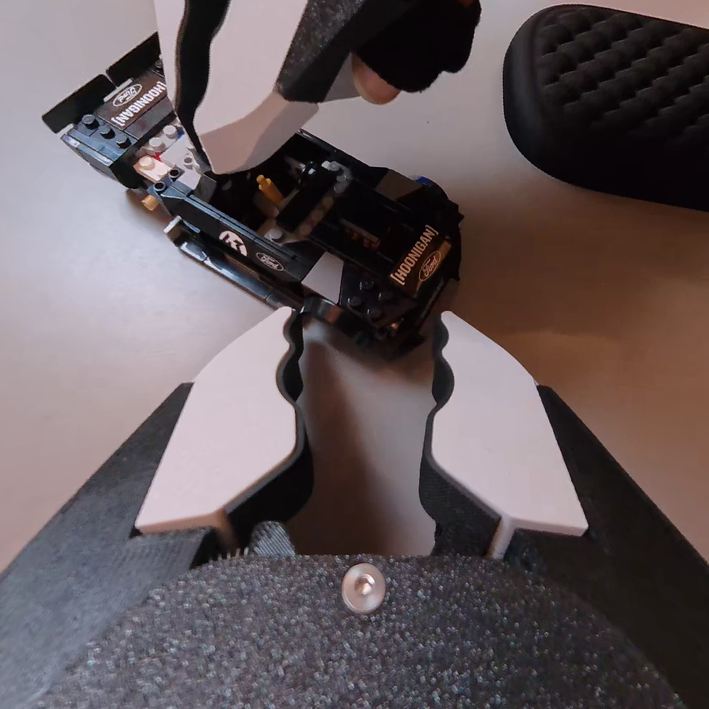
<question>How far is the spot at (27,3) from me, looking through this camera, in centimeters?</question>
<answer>~19.5 centimeters</answer>
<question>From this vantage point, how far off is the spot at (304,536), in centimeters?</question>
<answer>~13.3 centimeters</answer>
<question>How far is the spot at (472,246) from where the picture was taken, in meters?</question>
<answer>~0.171 meters</answer>
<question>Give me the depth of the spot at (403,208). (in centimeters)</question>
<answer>~14.4 centimeters</answer>
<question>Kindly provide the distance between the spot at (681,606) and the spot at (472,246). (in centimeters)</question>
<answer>~15.0 centimeters</answer>
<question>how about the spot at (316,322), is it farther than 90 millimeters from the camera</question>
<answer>Yes</answer>
